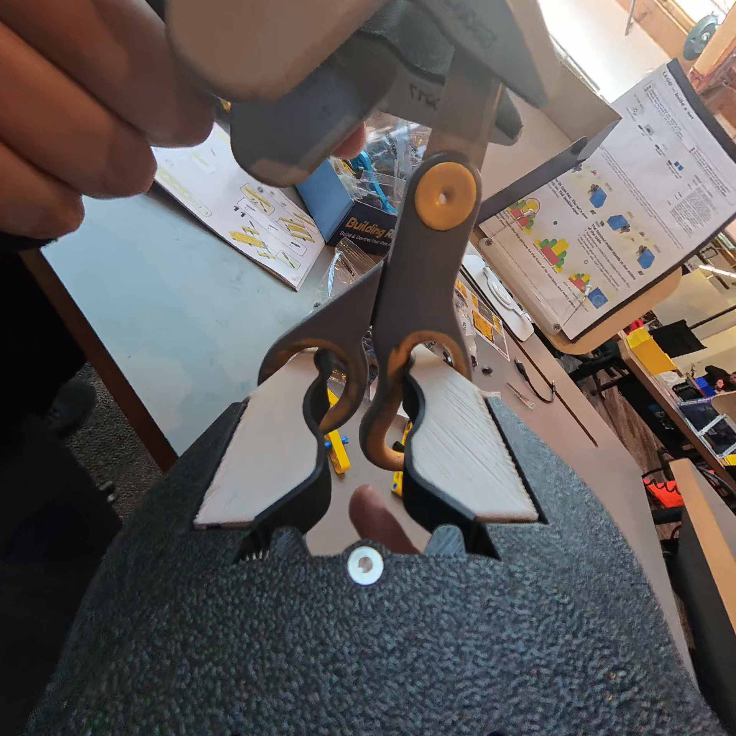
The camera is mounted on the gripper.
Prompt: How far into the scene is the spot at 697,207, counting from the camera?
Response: 52.7 cm.

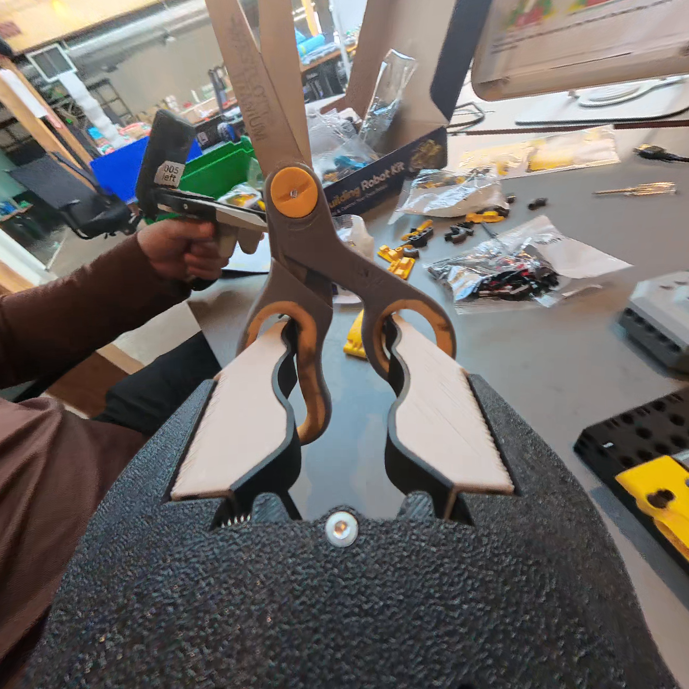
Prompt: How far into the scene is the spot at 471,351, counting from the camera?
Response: 22.4 cm.

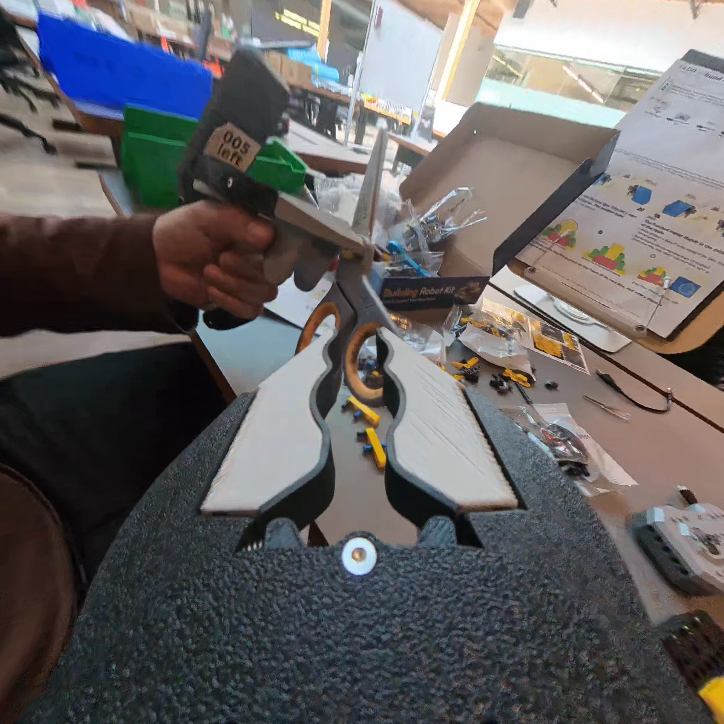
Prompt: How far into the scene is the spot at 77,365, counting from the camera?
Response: 37.0 cm.

